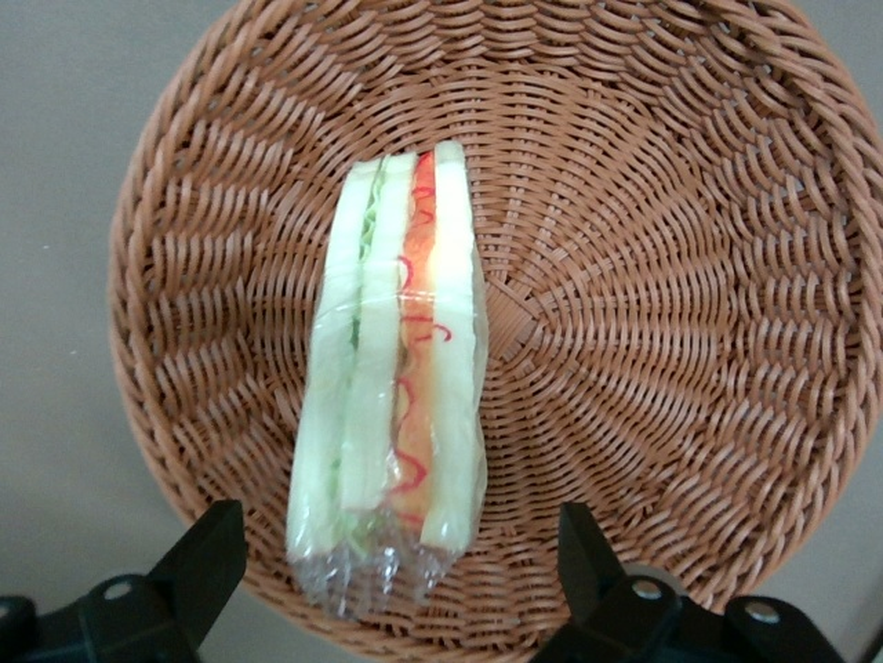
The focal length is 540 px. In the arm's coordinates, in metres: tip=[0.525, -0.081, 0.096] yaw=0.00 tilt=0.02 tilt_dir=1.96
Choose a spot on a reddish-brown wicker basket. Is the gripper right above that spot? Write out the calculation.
Reddish-brown wicker basket: pixel (662, 276)
Going straight down, the gripper lands at: (405, 510)
Offset right in the picture ≈ 0.108 m
Offset up in the picture ≈ 0.066 m
Picture right, in the arm's axes = (cos(yaw), sin(yaw)) = (cos(0.00), sin(0.00)) = (1.000, 0.000)
Picture up, in the arm's axes = (-sin(yaw), cos(yaw)) = (0.000, 1.000)
Move = offset right × picture right + offset up × picture up = 0.108 × (1.000, 0.000) + 0.066 × (0.000, 1.000) = (0.108, 0.066) m
Goal = tip + move = (0.525, -0.081) + (0.108, 0.066) = (0.633, -0.015) m
Distance to move = √(0.108² + 0.066²) = 0.127 m
Lined up (within 0.02 m)? 0.127 ≥ 0.02, so no
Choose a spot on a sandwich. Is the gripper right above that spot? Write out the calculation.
Sandwich: pixel (393, 401)
Going straight down, the gripper lands at: (405, 510)
Offset right in the picture ≈ -0.002 m
Offset up in the picture ≈ 0.037 m
Picture right, in the arm's axes = (cos(yaw), sin(yaw)) = (cos(0.00), sin(0.00)) = (1.000, 0.000)
Picture up, in the arm's axes = (-sin(yaw), cos(yaw)) = (0.000, 1.000)
Move = offset right × picture right + offset up × picture up = -0.002 × (1.000, 0.000) + 0.037 × (0.000, 1.000) = (-0.002, 0.037) m
Goal = tip + move = (0.525, -0.081) + (-0.002, 0.037) = (0.523, -0.044) m
Distance to move = √((-0.002)² + 0.037²) = 0.037 m
Lined up (within 0.02 m)? 0.037 ≥ 0.02, so no
